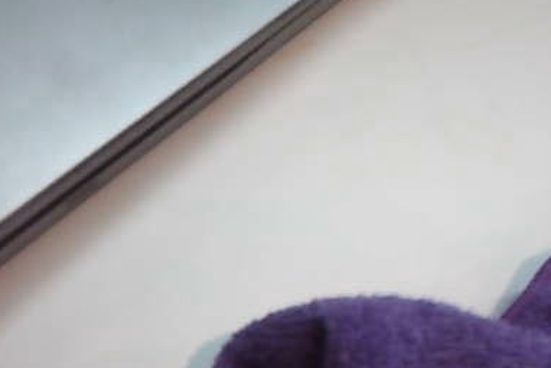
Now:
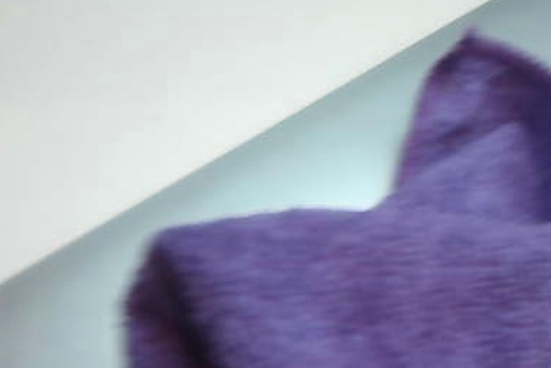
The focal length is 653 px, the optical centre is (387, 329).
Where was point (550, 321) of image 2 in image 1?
moved
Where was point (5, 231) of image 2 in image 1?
out of view
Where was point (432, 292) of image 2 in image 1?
moved
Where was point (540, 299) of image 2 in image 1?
moved
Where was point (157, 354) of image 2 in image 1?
moved
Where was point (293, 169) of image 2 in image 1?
out of view
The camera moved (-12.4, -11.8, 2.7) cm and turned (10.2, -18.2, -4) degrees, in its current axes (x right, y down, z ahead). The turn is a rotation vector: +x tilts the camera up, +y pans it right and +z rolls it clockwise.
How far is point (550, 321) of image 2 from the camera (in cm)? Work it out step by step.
Same point in image 1: it moved, so can't triangulate
Estimated depth ≈ 13.7 cm
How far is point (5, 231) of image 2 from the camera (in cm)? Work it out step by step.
Same point in image 1: out of view, so can't triangulate
Estimated depth ≈ 19.1 cm
